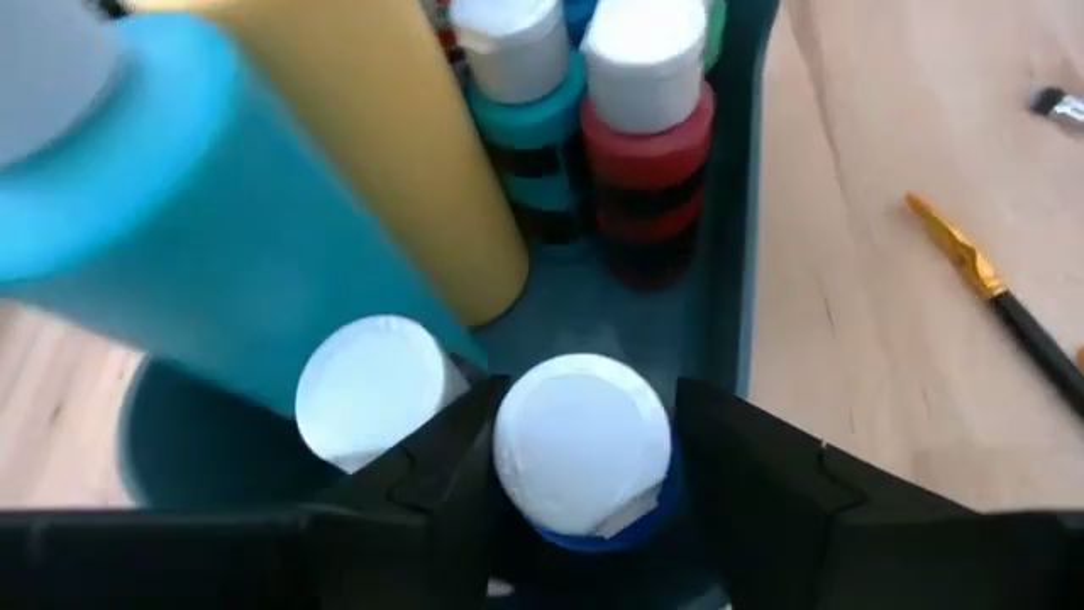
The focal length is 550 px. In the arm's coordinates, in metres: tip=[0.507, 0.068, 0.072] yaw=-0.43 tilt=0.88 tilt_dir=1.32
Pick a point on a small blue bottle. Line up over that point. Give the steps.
Small blue bottle: pixel (581, 444)
Where the gripper would land: (597, 405)
Gap right in the image: about 0.000 m
Gap up in the image: about -0.014 m
Image right, in the arm's axes = (cos(yaw), sin(yaw)) = (cos(-0.43), sin(-0.43)) = (0.909, -0.417)
Image up, in the arm's axes = (-sin(yaw), cos(yaw)) = (0.417, 0.909)
Move = gap right * image right + gap up * image up = 0.000 * (0.909, -0.417) + (-0.014) * (0.417, 0.909) = (-0.006, -0.013) m
Target = tip + move = (0.507, 0.068) + (-0.006, -0.013) = (0.501, 0.055) m
Distance to move = sqrt((-0.006)^2 + (-0.013)^2) = 0.014 m
Lined up to begin with (within 0.02 m)? 0.014 < 0.02, so yes
